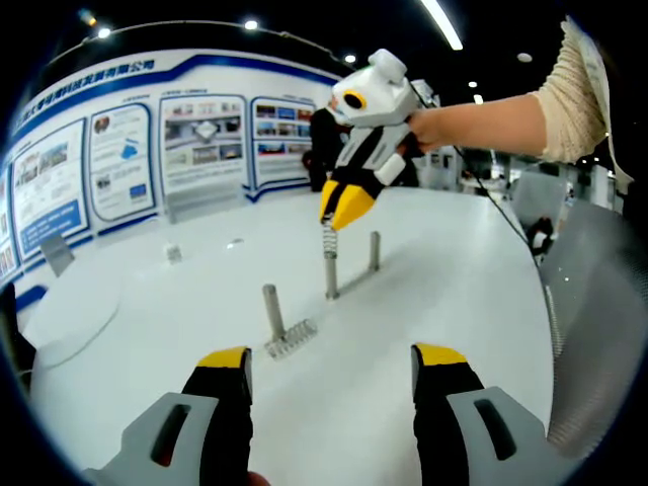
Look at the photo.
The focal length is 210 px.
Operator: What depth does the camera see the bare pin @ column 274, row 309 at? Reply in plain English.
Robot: That's 17.3 centimeters.
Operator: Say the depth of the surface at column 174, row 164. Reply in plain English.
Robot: That's 149.7 centimeters.
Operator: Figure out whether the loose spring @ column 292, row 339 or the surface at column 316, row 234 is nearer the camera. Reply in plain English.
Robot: The loose spring @ column 292, row 339 is in front.
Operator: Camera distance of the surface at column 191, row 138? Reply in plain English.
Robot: The surface at column 191, row 138 sits about 153.9 centimeters away.
